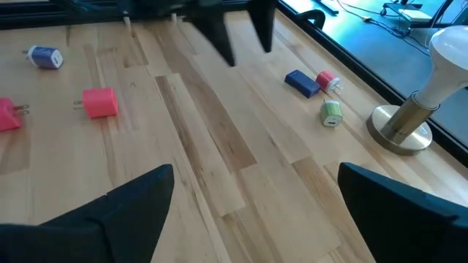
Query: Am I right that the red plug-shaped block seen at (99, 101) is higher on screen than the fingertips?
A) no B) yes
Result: B) yes
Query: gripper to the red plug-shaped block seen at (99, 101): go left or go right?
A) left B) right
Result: A) left
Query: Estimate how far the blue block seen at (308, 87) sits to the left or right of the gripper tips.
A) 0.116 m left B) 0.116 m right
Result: B) 0.116 m right
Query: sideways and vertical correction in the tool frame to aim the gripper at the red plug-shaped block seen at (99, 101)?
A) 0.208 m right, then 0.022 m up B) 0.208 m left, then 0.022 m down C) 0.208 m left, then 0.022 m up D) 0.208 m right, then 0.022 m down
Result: B) 0.208 m left, then 0.022 m down
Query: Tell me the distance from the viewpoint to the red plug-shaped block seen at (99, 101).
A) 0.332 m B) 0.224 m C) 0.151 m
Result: A) 0.332 m
